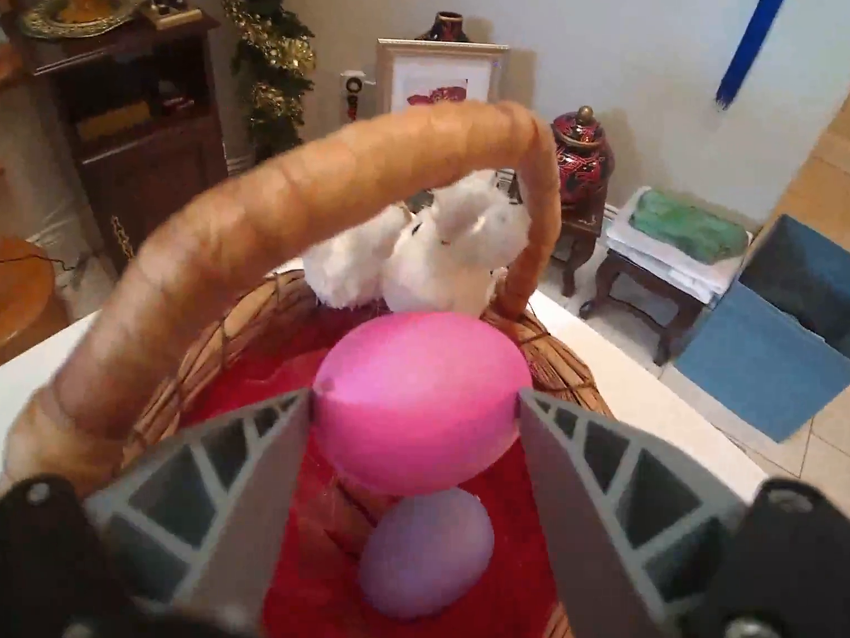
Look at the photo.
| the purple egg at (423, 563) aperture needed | 5 cm. |
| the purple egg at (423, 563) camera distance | 18 cm. |
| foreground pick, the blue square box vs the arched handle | The arched handle. |
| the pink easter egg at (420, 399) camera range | 11 cm. |
